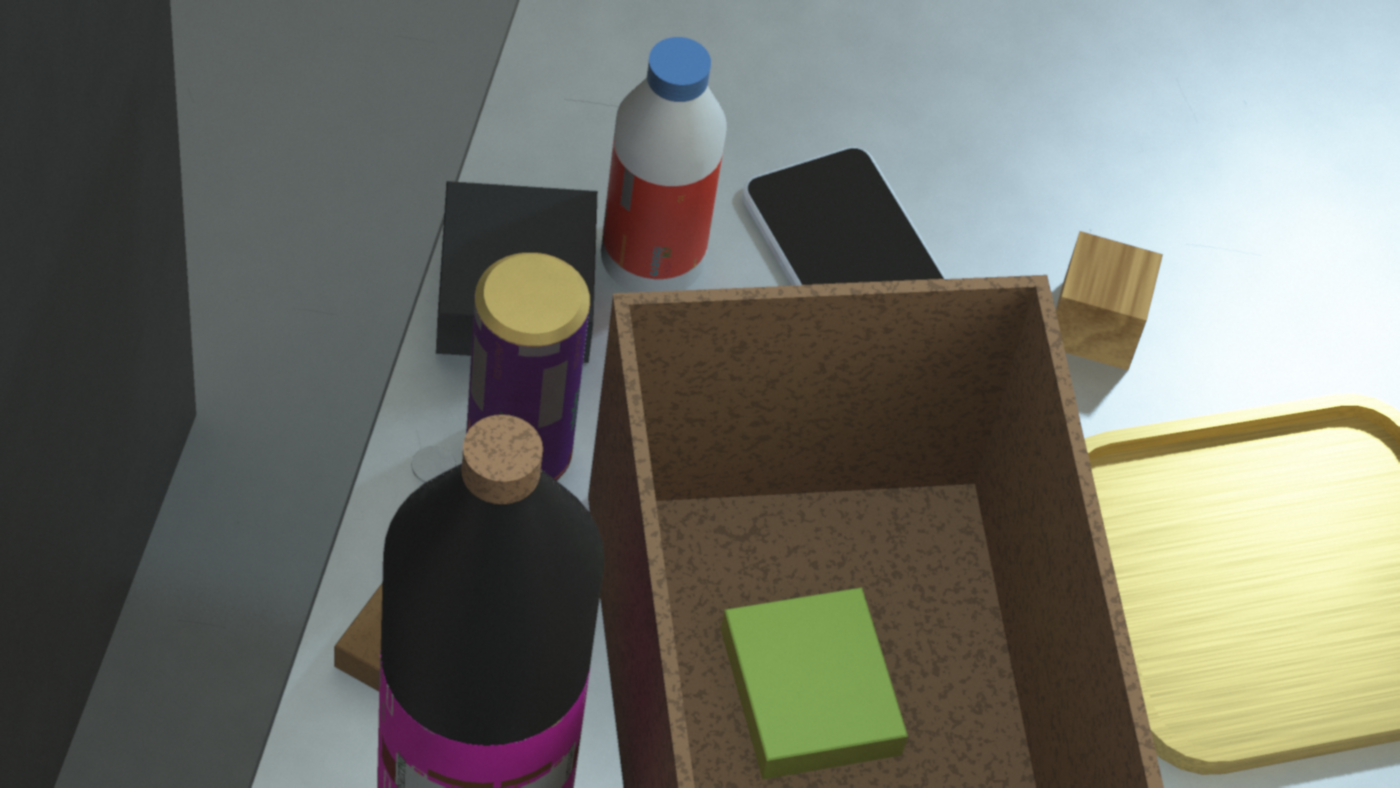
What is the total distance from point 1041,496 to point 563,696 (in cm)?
27.5

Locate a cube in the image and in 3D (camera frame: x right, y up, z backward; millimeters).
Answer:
(1106, 299), at (205, 48, -1595)

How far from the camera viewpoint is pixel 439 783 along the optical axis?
1.329 m

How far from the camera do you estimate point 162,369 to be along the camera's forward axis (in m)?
2.344

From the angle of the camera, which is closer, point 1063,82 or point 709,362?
point 709,362

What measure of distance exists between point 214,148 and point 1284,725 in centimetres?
138.7

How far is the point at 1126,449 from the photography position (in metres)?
1.593

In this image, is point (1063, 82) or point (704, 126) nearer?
point (704, 126)

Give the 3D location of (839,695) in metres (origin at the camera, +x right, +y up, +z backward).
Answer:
(0.065, -0.141, -1.476)

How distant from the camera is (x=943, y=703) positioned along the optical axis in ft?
4.928

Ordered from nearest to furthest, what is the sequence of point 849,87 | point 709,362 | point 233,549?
1. point 709,362
2. point 849,87
3. point 233,549

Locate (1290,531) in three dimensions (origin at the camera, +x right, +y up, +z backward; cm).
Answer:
(29.5, -6.9, -157.7)

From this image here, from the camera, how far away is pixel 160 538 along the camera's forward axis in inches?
96.08

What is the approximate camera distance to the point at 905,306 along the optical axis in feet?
4.717

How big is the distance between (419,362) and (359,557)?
0.388ft

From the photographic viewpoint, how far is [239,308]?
257.0 cm

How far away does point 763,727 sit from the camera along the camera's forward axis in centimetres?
146.2

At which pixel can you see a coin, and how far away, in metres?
[431,462], 1.552 metres

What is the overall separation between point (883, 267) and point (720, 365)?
0.677ft
